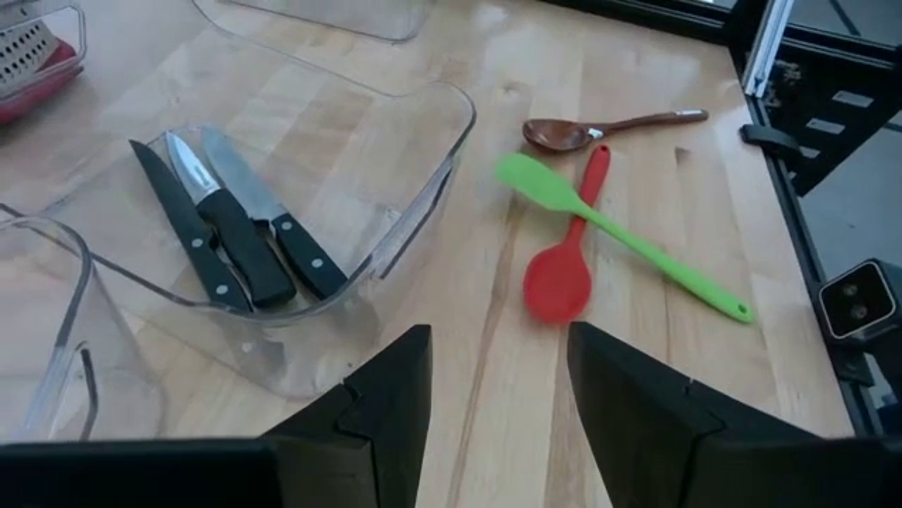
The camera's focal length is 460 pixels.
Operator: hand lined up w/ the green spatula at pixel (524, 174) to within 17 mm?
(A) No (B) Yes
Robot: (A) No
Operator: fingertips to the green spatula, forward component along the gripper's axis only?
(A) 461 mm (B) 116 mm (C) 231 mm
Robot: (C) 231 mm
Operator: I'm aiming for the brown spoon at pixel (555, 134): left or right from here?
(A) right (B) left
Robot: (A) right
Operator: How far is the red spoon at pixel (558, 277) from my fingertips?
(A) 320 mm (B) 182 mm (C) 993 mm (D) 563 mm
Robot: (B) 182 mm
Operator: How far in the gripper's pointing direction does the black-handled knife at pixel (195, 234) lie beyond the fingertips?
(A) 160 mm (B) 107 mm (C) 72 mm
Robot: (A) 160 mm
Operator: does the gripper need to shift right to line up with the black-handled knife at pixel (195, 234)
(A) Yes (B) No
Robot: (B) No
Operator: Please estimate how far the brown spoon at pixel (555, 134) lies ahead of the gripper tips along its pointing axis.
(A) 294 mm (B) 544 mm (C) 1868 mm (D) 1008 mm
Robot: (A) 294 mm
